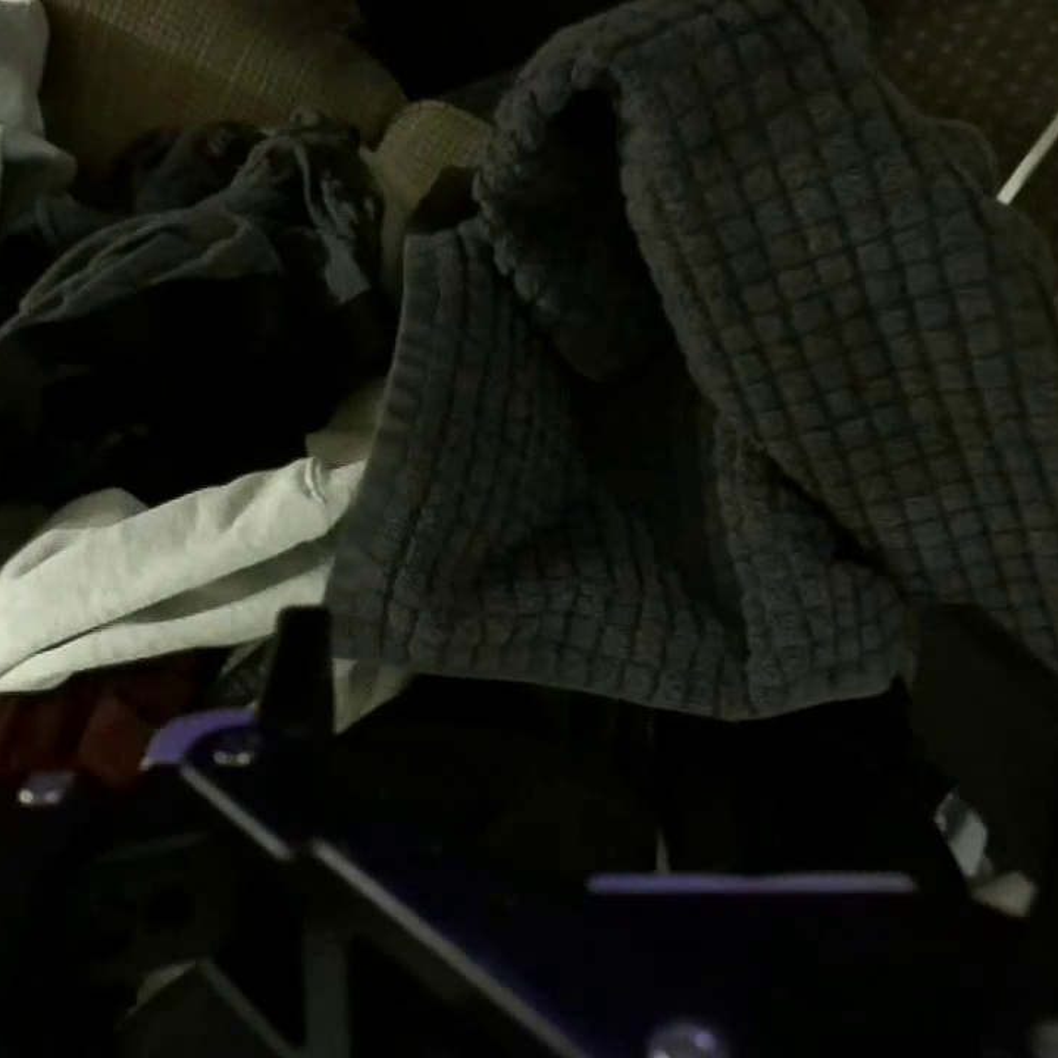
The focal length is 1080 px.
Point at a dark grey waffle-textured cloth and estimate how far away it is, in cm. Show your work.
Position in the image: (754, 435)
Opposite edges: (840, 697), (877, 69)
Size in pixels = sqrt((877 - 840)^2 + (697 - 69)^2) = 629 px
Physical size: about 22.6 cm
Distance from the camera = focal length * physical size / size in pixels = 1080 * 22.6 / 629 = 38.8 cm
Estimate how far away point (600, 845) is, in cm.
40.5
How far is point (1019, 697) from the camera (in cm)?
13.3
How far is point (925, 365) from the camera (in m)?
0.382
